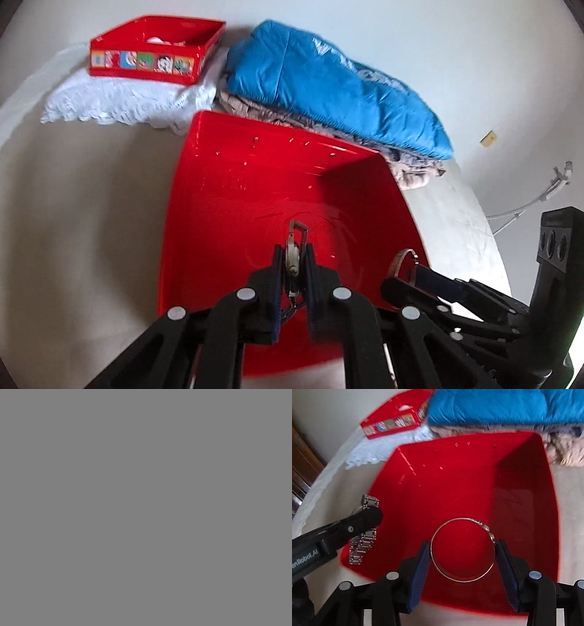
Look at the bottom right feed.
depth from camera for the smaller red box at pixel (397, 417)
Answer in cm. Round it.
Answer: 40 centimeters
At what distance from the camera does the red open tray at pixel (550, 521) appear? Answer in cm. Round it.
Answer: 14 centimeters
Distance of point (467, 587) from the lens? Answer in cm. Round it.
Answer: 19 centimeters
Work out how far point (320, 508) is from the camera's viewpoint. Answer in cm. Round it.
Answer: 44 centimeters
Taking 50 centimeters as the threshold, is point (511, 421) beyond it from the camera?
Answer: no
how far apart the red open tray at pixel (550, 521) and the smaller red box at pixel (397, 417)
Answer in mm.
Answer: 431 millimeters
